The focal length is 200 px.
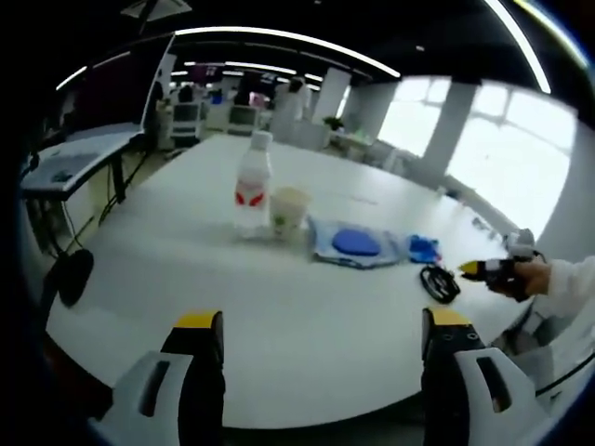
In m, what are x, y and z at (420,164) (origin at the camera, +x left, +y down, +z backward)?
(-1.717, -1.058, -2.824)

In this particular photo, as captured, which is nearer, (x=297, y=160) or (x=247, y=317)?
(x=247, y=317)

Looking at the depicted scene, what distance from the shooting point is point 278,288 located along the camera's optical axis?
265 millimetres

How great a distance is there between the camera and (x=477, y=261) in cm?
31.4

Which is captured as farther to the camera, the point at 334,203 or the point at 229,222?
the point at 334,203

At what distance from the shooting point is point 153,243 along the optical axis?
0.792ft

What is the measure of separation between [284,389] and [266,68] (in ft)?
19.537

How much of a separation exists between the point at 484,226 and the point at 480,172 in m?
1.350

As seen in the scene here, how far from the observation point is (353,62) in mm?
3626

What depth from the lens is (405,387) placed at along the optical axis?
0.562ft

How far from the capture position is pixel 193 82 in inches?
83.22

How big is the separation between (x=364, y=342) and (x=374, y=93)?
219.27 inches

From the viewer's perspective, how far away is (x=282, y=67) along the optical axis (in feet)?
12.962

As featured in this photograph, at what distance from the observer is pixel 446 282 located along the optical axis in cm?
36.2

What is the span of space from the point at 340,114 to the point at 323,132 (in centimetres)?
471.5

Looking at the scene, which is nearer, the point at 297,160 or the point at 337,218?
the point at 337,218

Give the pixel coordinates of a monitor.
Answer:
(112, 98)

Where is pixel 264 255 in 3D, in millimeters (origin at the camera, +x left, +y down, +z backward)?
(85, 42, -310)
